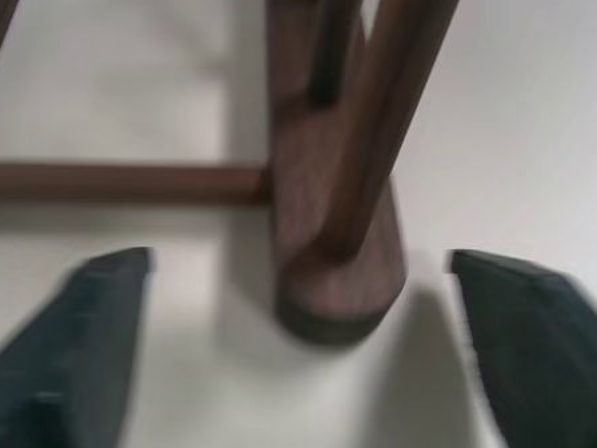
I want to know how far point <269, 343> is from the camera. Around 0.108 meters.
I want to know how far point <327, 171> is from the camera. Around 0.110 meters.
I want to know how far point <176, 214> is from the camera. Around 0.120 meters.
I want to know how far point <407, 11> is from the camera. Around 0.067 meters.
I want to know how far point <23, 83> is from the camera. Around 0.143 meters.
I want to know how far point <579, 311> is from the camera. Around 0.076 meters.
